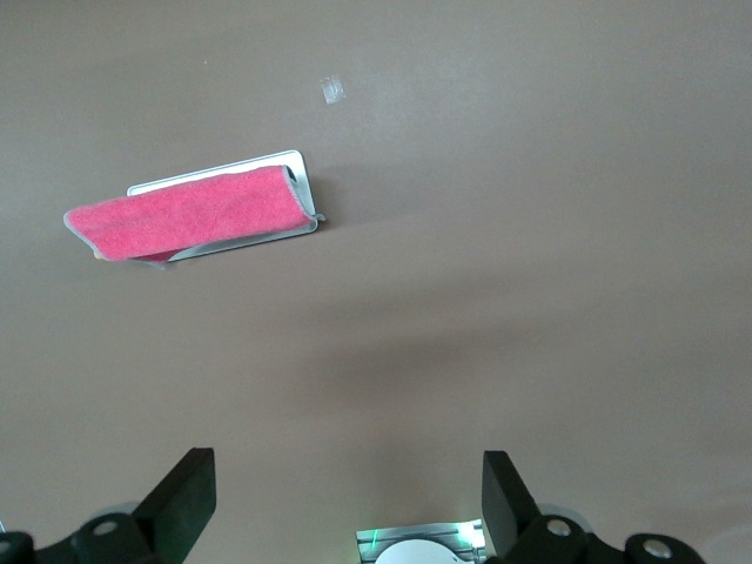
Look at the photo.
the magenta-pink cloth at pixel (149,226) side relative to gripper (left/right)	Left
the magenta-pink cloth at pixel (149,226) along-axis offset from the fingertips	332mm
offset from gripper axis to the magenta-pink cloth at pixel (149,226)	Left by 238mm and up by 99mm
